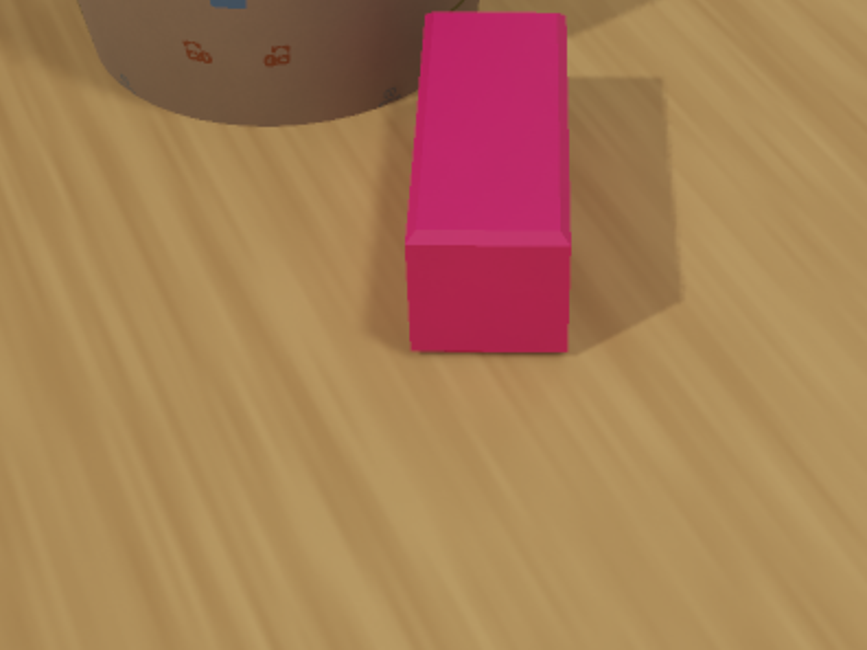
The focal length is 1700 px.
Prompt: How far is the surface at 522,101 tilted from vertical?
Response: 90 deg.

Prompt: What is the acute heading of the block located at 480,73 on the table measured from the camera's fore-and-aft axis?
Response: 4 deg.

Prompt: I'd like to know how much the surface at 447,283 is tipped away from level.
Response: 90 deg.

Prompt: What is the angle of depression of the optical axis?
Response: 43 deg.

